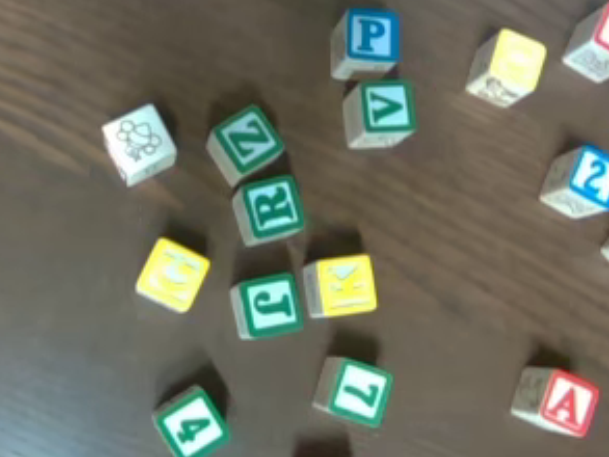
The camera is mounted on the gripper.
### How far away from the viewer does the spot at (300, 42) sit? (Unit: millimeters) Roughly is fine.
418 millimetres

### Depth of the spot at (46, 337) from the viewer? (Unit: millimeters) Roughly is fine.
351 millimetres

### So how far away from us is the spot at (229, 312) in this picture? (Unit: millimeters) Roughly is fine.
380 millimetres

